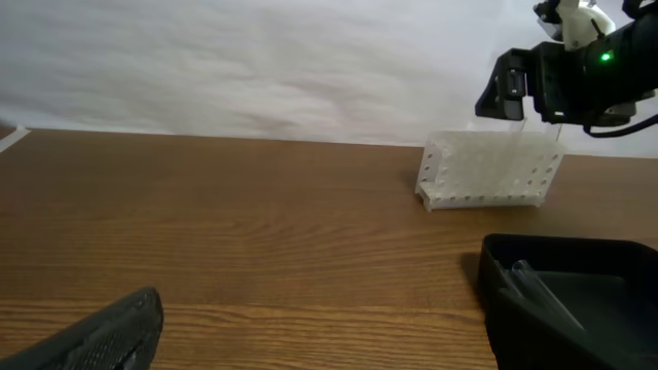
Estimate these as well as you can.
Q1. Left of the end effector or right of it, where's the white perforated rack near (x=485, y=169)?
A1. Right.

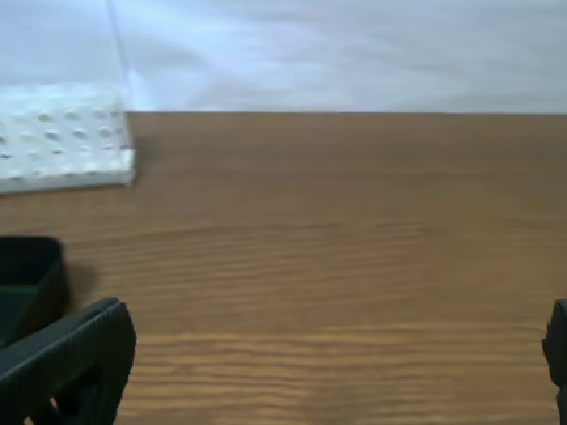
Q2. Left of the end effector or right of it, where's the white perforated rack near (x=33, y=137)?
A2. Left.

